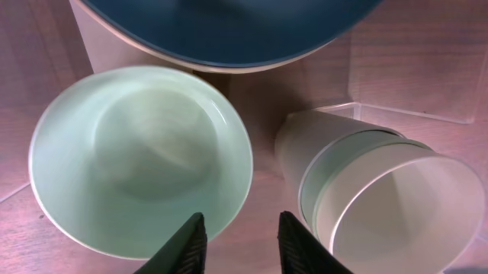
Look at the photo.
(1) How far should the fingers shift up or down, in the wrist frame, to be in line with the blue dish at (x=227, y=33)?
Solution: Around 6.3 cm up, I think.
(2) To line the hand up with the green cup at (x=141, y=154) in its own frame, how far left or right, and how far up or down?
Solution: You'd move 8.7 cm left and 3.3 cm down.
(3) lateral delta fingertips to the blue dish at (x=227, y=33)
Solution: From here, 1.0 cm left.
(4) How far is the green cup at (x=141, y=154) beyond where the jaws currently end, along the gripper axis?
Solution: 11.1 cm.
